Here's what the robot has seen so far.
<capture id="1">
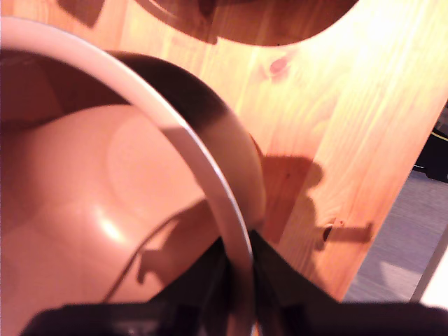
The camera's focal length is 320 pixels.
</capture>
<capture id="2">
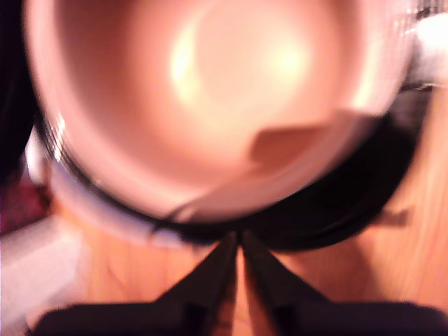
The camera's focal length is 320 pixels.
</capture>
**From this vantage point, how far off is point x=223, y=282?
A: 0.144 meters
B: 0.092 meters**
B

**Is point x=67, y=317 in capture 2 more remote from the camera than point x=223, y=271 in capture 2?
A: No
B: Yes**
A

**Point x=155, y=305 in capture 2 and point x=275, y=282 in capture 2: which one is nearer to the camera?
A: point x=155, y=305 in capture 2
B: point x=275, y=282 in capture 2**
A

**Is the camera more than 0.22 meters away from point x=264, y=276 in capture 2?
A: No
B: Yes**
A

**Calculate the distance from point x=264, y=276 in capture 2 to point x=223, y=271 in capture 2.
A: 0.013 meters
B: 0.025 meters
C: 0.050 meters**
A

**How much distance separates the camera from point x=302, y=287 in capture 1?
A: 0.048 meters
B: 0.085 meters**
B

